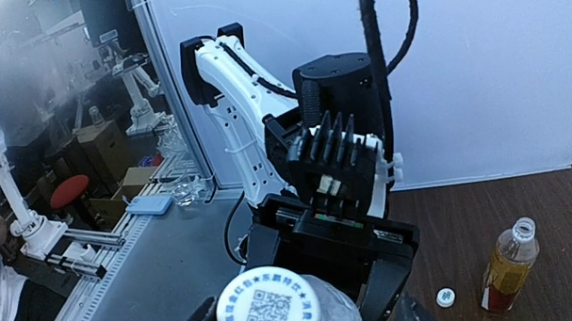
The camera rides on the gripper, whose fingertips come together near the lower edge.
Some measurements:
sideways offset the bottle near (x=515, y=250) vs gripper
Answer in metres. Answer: 0.271 to the right
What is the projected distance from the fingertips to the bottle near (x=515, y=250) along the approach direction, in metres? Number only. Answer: 0.195
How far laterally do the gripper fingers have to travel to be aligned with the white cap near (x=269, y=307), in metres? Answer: 0.012 to the left
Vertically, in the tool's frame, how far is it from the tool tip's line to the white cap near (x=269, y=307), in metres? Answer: 0.016 up
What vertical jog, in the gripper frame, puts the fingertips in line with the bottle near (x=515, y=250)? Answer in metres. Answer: 0.175 down
